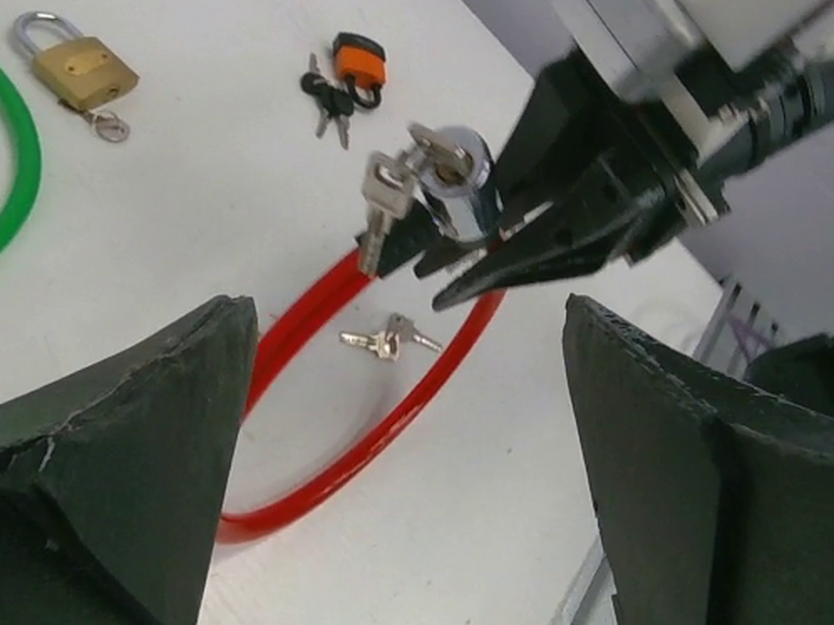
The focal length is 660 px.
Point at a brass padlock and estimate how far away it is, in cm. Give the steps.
Pixel: (79, 67)
Edges: (21, 17), (112, 98)
Apparent size = √((112 − 21)² + (98 − 17)²) = 122 px
Actual size ≈ 7.3 cm
Depth = focal length × actual size ÷ apparent size = 660 × 7.3 ÷ 122 = 39.5 cm
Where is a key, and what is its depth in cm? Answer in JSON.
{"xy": [389, 188], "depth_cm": 19.7}
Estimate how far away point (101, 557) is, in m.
0.078
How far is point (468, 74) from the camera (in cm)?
68.3
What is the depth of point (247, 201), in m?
0.427
